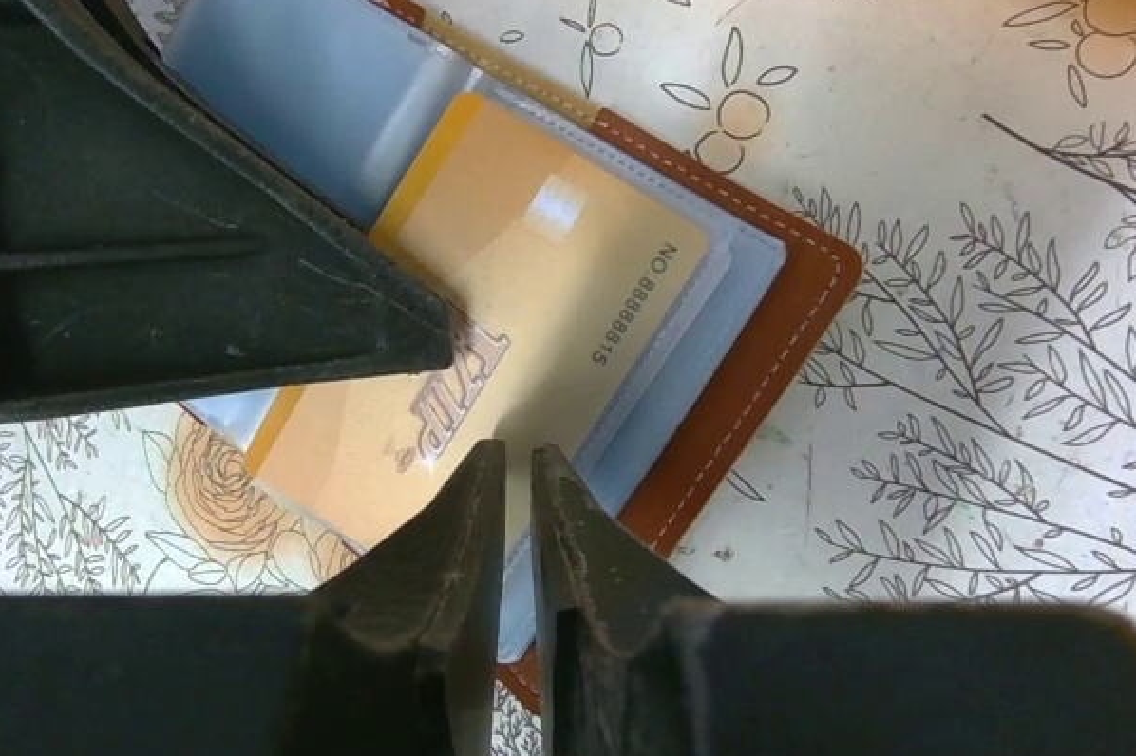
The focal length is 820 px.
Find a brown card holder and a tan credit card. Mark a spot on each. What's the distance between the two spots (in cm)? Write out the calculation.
Brown card holder: pixel (817, 278), depth ≈ 14.5 cm
Tan credit card: pixel (561, 259), depth ≈ 14.7 cm
Difference across the image ≈ 4.5 cm
Depth difference = 14.7 - 14.5 = 0.2 cm
Total distance = √(difference across the image² + depth difference²) = √(4.5² + 0.2²) = 4.5 cm
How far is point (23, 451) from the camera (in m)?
0.214
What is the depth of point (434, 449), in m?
0.154
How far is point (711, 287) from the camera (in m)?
0.142
